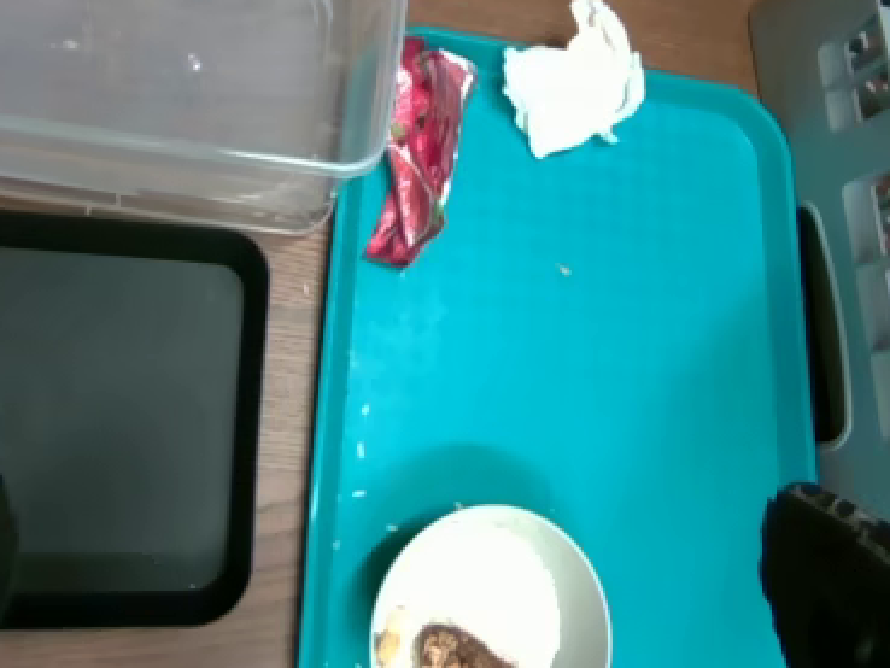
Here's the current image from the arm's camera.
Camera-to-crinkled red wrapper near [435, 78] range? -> 463 mm.
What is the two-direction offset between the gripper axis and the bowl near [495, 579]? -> Right: 54 mm, then down: 267 mm.
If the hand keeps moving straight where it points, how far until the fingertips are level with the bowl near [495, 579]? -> 215 mm.
